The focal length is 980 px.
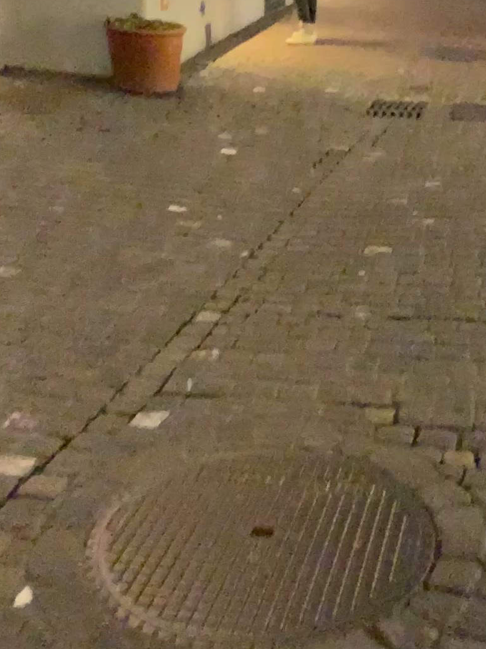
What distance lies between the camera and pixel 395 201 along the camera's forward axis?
14.3 ft

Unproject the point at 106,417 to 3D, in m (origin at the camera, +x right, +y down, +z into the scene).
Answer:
(-0.36, 0.24, 2.63)

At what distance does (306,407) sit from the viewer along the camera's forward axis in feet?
8.62

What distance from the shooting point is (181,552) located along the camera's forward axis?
2042 mm

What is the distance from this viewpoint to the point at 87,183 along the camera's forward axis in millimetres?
4665

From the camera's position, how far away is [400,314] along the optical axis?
319 cm

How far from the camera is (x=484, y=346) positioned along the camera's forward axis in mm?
2929

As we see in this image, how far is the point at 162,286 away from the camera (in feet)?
11.4

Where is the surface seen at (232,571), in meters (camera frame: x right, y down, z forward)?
(-0.02, 0.49, 1.97)

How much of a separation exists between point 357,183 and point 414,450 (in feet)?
8.11

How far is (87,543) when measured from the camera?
6.87 feet

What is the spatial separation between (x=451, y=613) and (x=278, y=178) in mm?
3198

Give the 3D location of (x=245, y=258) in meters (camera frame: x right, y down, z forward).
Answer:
(0.01, -0.25, 3.73)

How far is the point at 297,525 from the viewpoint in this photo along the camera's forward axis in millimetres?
2113
